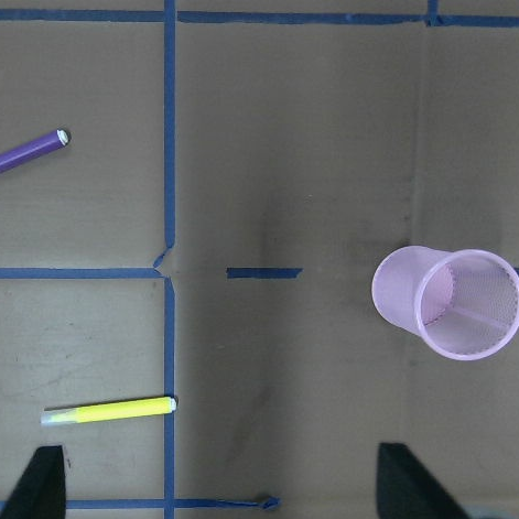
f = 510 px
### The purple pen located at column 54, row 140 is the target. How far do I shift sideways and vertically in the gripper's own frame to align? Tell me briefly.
It's 13.2 centimeters to the left and 14.0 centimeters up.

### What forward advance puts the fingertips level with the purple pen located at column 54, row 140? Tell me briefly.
Roughly 32.6 centimeters.

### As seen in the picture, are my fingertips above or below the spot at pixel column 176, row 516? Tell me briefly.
In the picture, the fingertips are above the spot at pixel column 176, row 516.

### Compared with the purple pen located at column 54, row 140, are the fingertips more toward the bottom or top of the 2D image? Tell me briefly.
The fingertips are closer to the bottom edge than the purple pen located at column 54, row 140.

